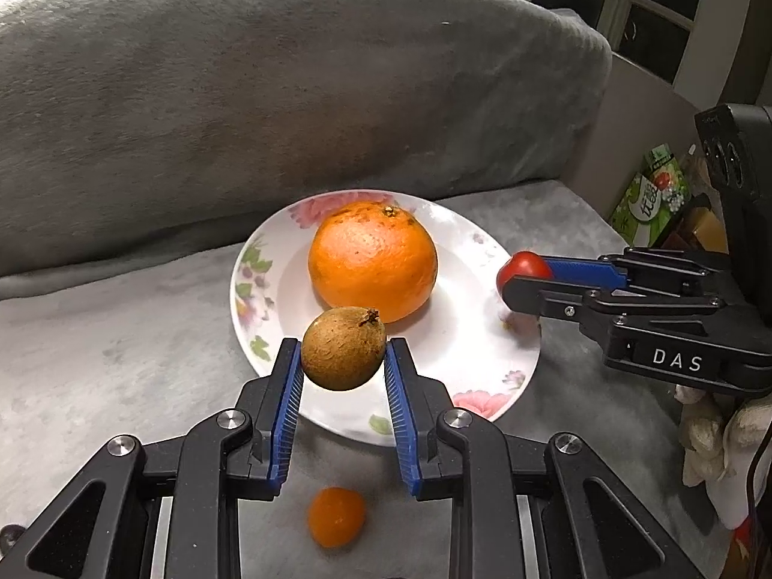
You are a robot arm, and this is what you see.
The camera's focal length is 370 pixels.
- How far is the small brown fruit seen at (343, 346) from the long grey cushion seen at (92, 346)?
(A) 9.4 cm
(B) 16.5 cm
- (B)
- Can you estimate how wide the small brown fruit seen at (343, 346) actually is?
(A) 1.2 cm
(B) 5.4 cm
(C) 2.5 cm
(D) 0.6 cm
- (C)
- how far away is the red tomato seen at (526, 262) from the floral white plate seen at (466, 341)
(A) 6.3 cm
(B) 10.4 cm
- (A)
